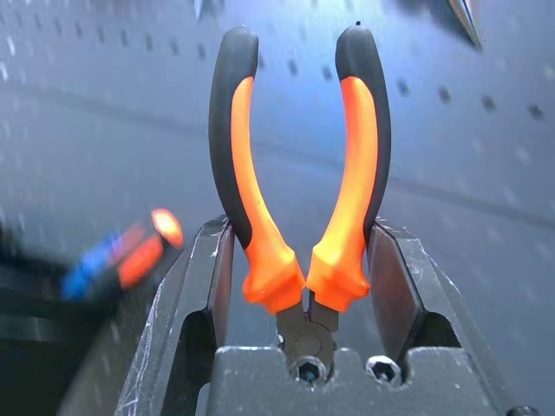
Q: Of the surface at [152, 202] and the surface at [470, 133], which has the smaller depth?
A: the surface at [470, 133]
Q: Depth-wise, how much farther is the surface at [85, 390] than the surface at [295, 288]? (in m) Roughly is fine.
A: 0.14 meters
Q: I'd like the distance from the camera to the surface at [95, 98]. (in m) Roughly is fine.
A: 0.30 meters
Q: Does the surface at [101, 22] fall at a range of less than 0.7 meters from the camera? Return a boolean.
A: true
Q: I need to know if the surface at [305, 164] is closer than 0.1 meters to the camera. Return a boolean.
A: false
